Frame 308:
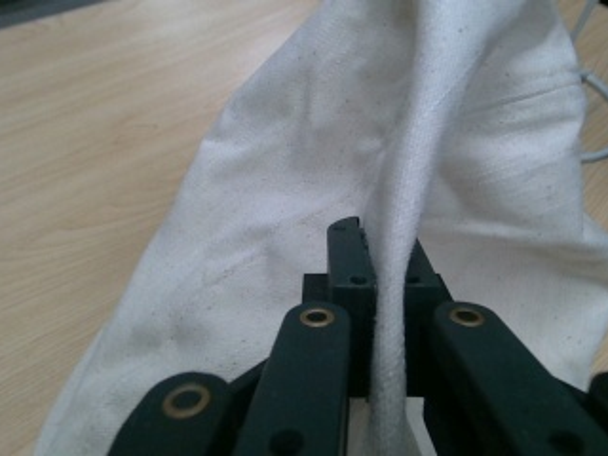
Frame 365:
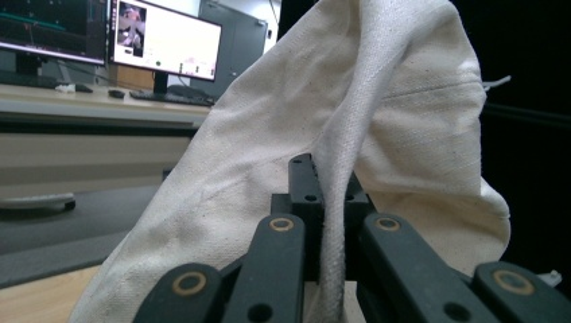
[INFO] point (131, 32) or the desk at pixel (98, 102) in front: desk at pixel (98, 102)
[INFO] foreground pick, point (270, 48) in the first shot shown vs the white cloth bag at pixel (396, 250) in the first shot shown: white cloth bag at pixel (396, 250) in the first shot shown
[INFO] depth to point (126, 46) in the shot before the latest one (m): 0.359
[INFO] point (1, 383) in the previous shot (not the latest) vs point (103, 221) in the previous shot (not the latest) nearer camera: point (1, 383) in the previous shot (not the latest)
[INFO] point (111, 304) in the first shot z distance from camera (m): 0.222
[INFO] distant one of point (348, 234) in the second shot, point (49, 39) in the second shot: point (49, 39) in the second shot
